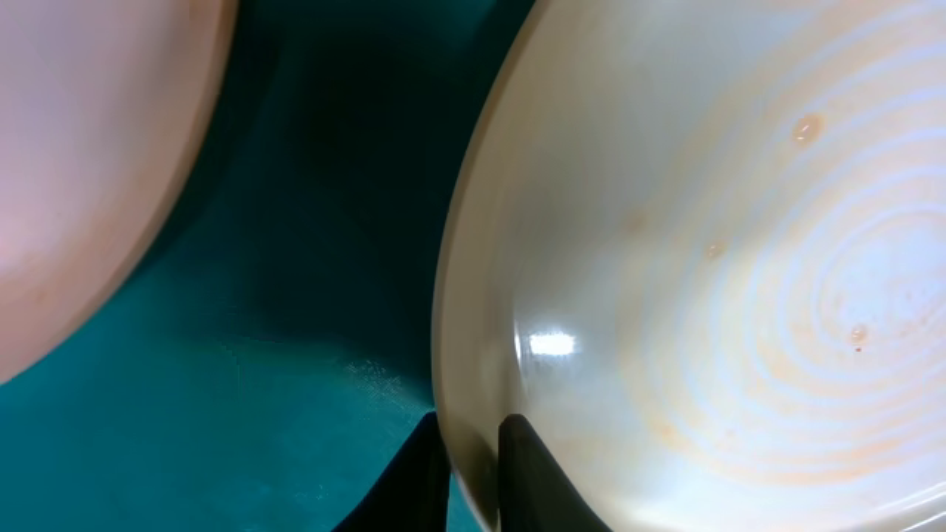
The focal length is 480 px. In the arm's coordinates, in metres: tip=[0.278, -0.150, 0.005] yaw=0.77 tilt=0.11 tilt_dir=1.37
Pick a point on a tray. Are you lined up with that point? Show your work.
Tray: pixel (296, 296)
Spot straight below the gripper: (470, 437)
Gap right in the picture ≈ -0.032 m
Gap up in the picture ≈ 0.027 m
Picture right, in the arm's axes = (cos(yaw), sin(yaw)) = (cos(0.77), sin(0.77)) = (0.718, 0.696)
Picture up, in the arm's axes = (-sin(yaw), cos(yaw)) = (-0.696, 0.718)
Move = gap right × picture right + gap up × picture up = -0.032 × (0.718, 0.696) + 0.027 × (-0.696, 0.718) = (-0.042, -0.003) m
New position = tip + move = (0.278, -0.150) + (-0.042, -0.003) = (0.236, -0.153) m
Length of the move = √((-0.042)² + (-0.003)²) = 0.042 m
Lined up (within 0.02 m)? 0.042 ≥ 0.02, so no
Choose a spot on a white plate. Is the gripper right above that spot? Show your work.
White plate: pixel (710, 296)
Spot straight below the gripper: (470, 437)
Gap right in the picture ≈ 0.048 m
Gap up in the picture ≈ 0.025 m
Picture right, in the arm's axes = (cos(yaw), sin(yaw)) = (cos(0.77), sin(0.77)) = (0.718, 0.696)
Picture up, in the arm's axes = (-sin(yaw), cos(yaw)) = (-0.696, 0.718)
Move = gap right × picture right + gap up × picture up = 0.048 × (0.718, 0.696) + 0.025 × (-0.696, 0.718) = (0.017, 0.051) m
New position = tip + move = (0.278, -0.150) + (0.017, 0.051) = (0.295, -0.099) m
Length of the move = √(0.017² + 0.051²) = 0.054 m
Lined up (within 0.02 m)? 0.054 ≥ 0.02, so no
